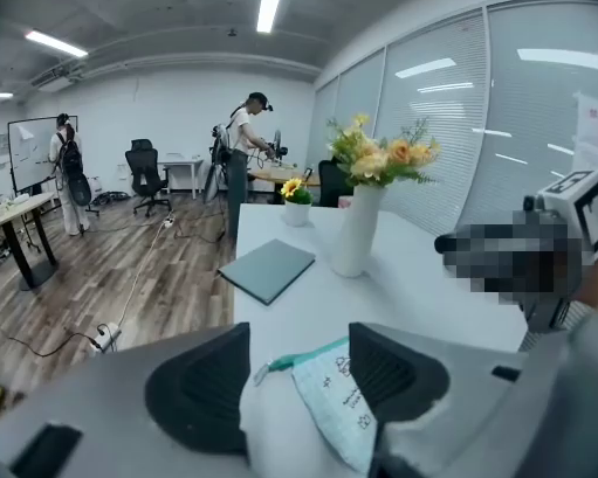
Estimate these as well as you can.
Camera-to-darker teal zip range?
0.23 metres
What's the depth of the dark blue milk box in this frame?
I can't answer that: there isn't a dark blue milk box in the photo.
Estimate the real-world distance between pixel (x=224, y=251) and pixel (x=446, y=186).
1.96 metres
